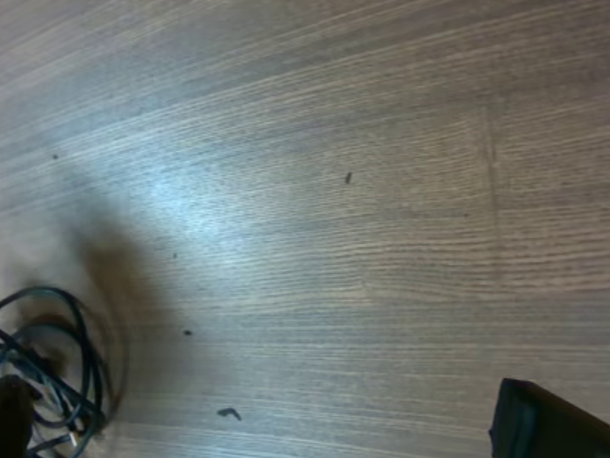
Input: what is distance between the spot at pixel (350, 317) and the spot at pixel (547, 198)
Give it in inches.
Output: roughly 5.0 inches
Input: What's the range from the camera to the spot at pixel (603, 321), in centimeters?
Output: roughly 25.2 centimeters
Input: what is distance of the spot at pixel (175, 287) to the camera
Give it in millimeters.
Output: roughly 351 millimeters
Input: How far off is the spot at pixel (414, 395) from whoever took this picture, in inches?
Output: roughly 11.4 inches
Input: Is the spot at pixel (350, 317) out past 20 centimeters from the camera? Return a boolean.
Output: true
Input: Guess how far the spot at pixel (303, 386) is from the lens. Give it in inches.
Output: roughly 12.5 inches
